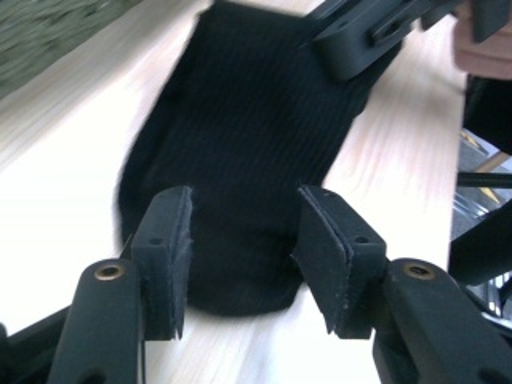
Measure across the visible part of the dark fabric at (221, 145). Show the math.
Real size ≈ 7.7 cm
Opposite edges: (150, 116), (312, 183)
Size in the image = sqrt((312 - 150)^2 + (183 - 116)^2) = 175 px
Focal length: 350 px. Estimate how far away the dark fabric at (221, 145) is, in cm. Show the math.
Distance from the camera = focal length * real size / size in the image = 350 * 7.7 / 175 = 15.4 cm
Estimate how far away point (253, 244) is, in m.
0.142
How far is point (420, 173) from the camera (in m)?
0.218
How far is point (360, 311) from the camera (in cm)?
7.7
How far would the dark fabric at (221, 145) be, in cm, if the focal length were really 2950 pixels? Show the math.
Distance from the camera = focal length * real size / size in the image = 2950 * 7.7 / 175 = 129.8 cm
